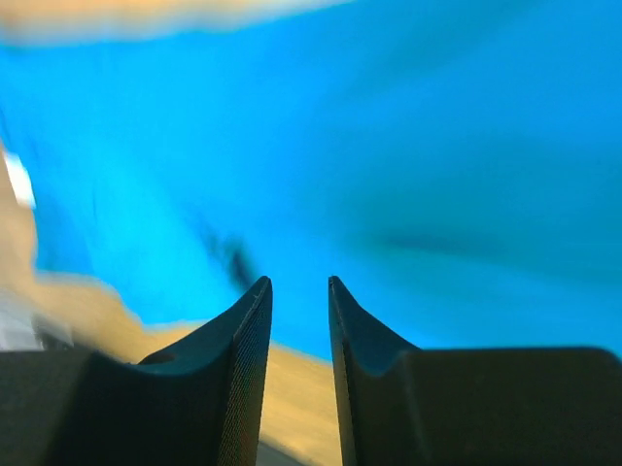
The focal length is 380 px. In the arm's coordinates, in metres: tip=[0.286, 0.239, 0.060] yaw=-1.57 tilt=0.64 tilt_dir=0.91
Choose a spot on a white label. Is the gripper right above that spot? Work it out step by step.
White label: pixel (17, 175)
Going straight down, the gripper lands at: (348, 236)
Gap right in the image ≈ -0.324 m
Gap up in the image ≈ -0.021 m (measured in the arm's xy plane; from this camera angle, the point appears above the landing spot)
Image right, in the arm's axes = (cos(yaw), sin(yaw)) = (cos(-1.57), sin(-1.57)) = (0.001, -1.000)
Image up, in the arm's axes = (-sin(yaw), cos(yaw)) = (1.000, 0.001)
Move = gap right · image right + gap up · image up = -0.324 · (0.001, -1.000) + (-0.021) · (1.000, 0.001) = (-0.021, 0.324) m
Goal = tip + move = (0.286, 0.239) + (-0.021, 0.324) = (0.265, 0.563) m
Length of the move = √((-0.021)² + 0.324²) = 0.325 m
Lined up (within 0.02 m)? 0.325 ≥ 0.02, so no
